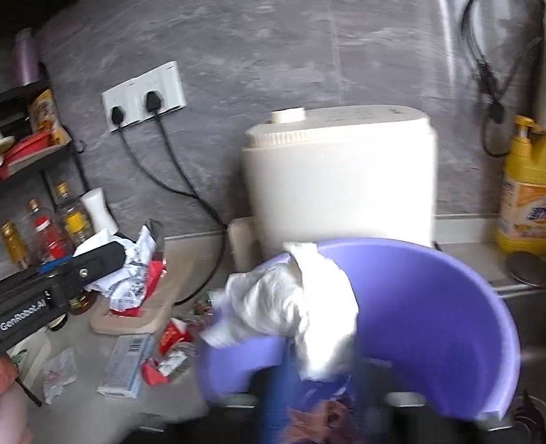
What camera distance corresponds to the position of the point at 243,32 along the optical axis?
408 mm

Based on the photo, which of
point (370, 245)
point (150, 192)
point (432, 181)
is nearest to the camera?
point (370, 245)

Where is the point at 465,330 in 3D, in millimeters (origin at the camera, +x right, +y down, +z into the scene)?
(139, 76, 173)

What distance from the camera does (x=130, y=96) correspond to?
1.571 ft

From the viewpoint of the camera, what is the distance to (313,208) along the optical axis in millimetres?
270

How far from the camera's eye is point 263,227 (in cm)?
31.5

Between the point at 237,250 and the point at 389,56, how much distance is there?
1.217 feet

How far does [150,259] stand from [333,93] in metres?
0.370

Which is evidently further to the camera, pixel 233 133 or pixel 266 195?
pixel 233 133

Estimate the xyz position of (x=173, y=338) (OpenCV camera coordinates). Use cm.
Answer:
(-14.9, 16.2, 39.2)

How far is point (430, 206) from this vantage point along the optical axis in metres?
0.267

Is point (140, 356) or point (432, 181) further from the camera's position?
point (140, 356)

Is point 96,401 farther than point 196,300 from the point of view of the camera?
No

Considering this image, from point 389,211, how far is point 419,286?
7.5 centimetres

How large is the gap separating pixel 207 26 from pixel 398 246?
45.0 centimetres

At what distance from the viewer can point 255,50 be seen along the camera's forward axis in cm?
42.0

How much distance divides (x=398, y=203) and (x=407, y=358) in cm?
14.9

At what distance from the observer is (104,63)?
46.1cm

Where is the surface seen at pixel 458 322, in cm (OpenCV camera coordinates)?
(13.8, 7.2, 18.2)

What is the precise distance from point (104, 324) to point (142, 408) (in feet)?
0.627

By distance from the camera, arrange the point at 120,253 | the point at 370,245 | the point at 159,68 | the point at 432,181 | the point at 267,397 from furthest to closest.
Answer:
the point at 159,68, the point at 432,181, the point at 370,245, the point at 120,253, the point at 267,397

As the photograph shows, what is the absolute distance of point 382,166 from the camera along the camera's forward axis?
0.242m

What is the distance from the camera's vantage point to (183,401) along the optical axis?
0.307 metres
